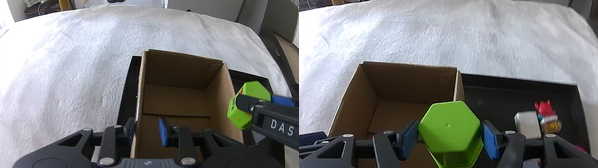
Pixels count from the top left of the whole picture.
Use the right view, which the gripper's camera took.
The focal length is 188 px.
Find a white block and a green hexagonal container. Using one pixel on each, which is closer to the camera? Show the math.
White block: at (528, 125), depth ≈ 27.3 cm
Green hexagonal container: at (450, 126), depth ≈ 12.6 cm
Compare the depths: 12.6 < 27.3
Closer to the camera: green hexagonal container
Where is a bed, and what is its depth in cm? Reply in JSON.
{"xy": [470, 33], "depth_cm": 48.5}
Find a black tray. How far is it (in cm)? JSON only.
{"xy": [520, 89], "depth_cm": 33.4}
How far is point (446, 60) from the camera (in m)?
0.417
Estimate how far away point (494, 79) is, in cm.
32.8
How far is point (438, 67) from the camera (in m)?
0.251
